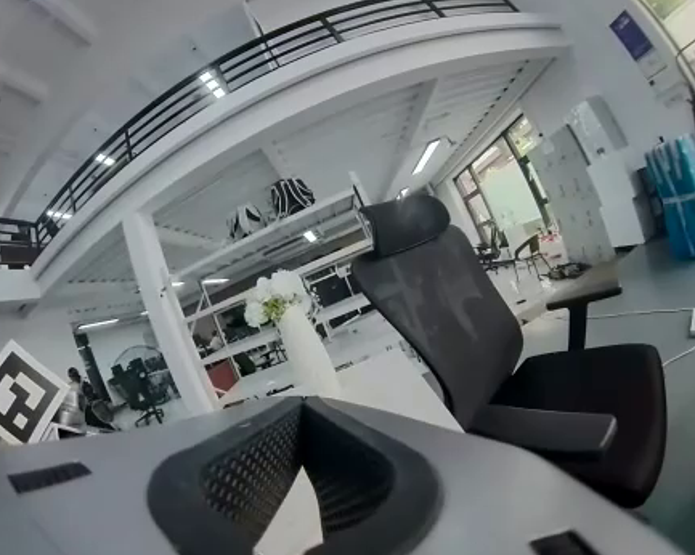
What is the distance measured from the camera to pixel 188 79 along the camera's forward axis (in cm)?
185.3

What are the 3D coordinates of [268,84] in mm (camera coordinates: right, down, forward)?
(-603, -1630, 1631)

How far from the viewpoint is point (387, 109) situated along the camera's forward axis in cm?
262.5

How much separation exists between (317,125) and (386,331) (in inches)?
89.40

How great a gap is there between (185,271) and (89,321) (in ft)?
14.404

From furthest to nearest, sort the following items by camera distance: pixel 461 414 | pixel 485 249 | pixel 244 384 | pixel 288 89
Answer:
pixel 485 249 > pixel 244 384 > pixel 288 89 > pixel 461 414

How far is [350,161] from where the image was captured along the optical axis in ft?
11.556

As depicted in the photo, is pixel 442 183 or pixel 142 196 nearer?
pixel 142 196

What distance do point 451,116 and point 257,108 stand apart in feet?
10.197

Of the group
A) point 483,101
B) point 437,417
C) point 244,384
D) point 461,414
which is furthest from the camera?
point 483,101

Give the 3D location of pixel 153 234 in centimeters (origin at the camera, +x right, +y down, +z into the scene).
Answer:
(-193.4, -43.8, 194.2)

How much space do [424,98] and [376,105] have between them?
0.578m

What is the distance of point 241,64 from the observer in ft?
6.270

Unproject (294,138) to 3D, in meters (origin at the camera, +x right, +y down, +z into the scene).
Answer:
(-0.553, -1.556, 2.432)

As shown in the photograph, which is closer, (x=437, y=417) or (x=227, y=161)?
(x=437, y=417)

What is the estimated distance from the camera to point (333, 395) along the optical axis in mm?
421

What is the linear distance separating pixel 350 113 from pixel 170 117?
2.007 m

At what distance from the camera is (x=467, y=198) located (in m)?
5.319

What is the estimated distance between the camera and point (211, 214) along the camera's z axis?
10.462 ft

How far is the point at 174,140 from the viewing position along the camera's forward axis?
1.640 meters

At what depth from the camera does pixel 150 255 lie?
182.5cm

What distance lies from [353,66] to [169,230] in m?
3.197
